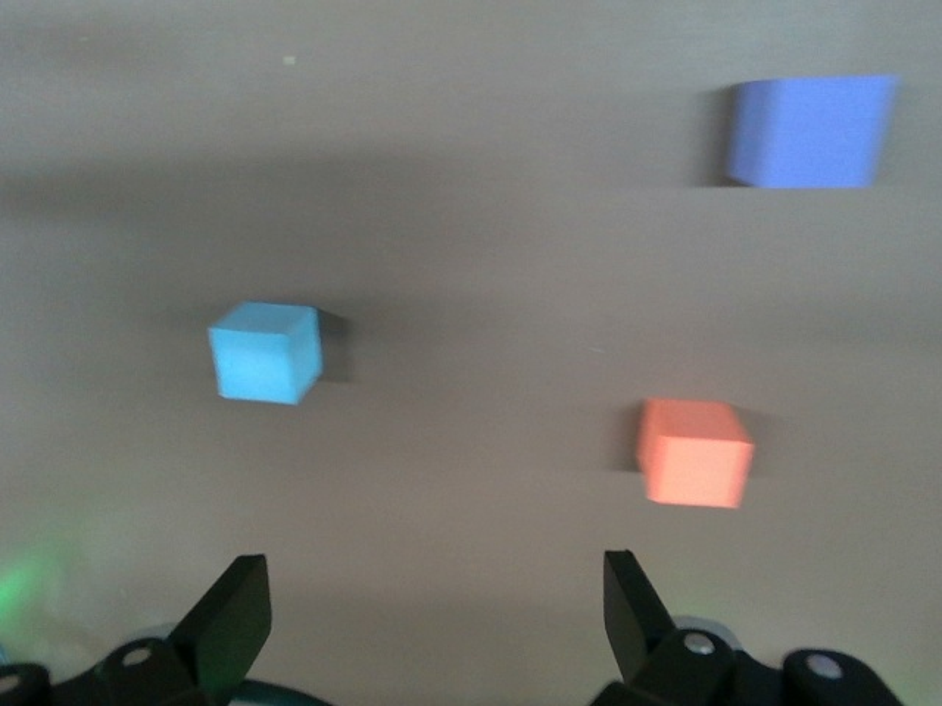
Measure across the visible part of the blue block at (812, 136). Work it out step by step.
Real size ~ 5.9 cm
Opposite edges: (812, 78), (812, 187)
Apparent size = 187 - 78 = 109 px
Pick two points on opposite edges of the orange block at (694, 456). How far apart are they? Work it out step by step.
Real size ~ 8.4 cm
Opposite edges: (692, 505), (698, 401)
Apparent size = sqrt((698 - 692)**2 + (505 - 401)**2) = 104 px
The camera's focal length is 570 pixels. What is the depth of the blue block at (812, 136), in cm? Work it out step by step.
Distance from the camera = focal length * real size / apparent size = 570 * 5.9 / 109 = 30.9 cm
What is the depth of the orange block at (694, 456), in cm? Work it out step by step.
Distance from the camera = focal length * real size / apparent size = 570 * 8.4 / 104 = 46.0 cm
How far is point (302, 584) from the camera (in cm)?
61.3
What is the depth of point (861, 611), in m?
0.541
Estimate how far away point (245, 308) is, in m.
0.458
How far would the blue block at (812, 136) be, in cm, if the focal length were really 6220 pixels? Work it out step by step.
Distance from the camera = focal length * real size / apparent size = 6220 * 5.9 / 109 = 336.7 cm
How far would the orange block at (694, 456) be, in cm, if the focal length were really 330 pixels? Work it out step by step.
Distance from the camera = focal length * real size / apparent size = 330 * 8.4 / 104 = 26.7 cm
